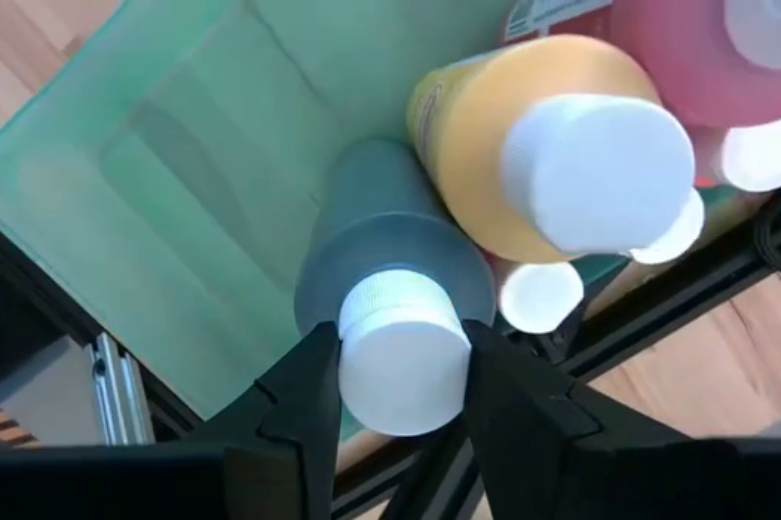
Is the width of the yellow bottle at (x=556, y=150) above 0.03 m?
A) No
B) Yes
B)
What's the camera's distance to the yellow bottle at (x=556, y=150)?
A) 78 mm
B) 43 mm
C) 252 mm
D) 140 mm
A)
